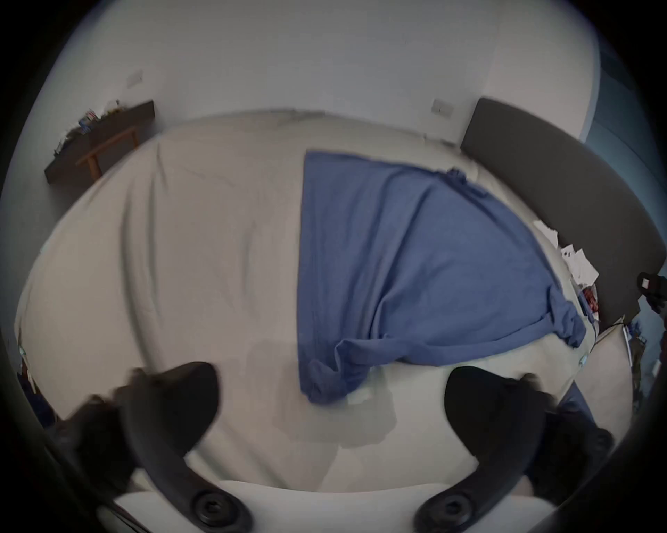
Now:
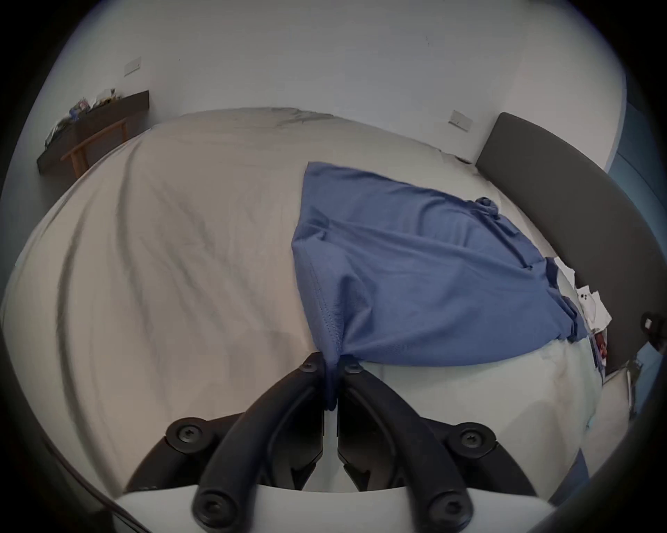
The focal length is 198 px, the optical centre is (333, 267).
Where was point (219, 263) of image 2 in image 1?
[258, 206]
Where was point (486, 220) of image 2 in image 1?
[455, 186]
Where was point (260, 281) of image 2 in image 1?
[286, 213]
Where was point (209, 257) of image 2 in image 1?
[251, 204]
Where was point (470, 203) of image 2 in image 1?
[441, 174]
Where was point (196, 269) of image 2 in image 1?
[244, 210]
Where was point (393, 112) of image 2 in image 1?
[378, 105]
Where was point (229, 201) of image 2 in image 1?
[256, 177]
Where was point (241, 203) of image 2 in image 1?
[266, 177]
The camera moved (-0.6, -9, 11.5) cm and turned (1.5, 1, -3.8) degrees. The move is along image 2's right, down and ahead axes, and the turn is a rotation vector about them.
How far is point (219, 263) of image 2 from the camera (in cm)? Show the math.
Match in image 1: (258, 206)
Lens distortion: too large to triangulate
Depth ≈ 16.8 cm
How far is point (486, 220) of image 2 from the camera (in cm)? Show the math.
Match in image 1: (455, 186)
Lens distortion: too large to triangulate
Depth ≈ 38.3 cm
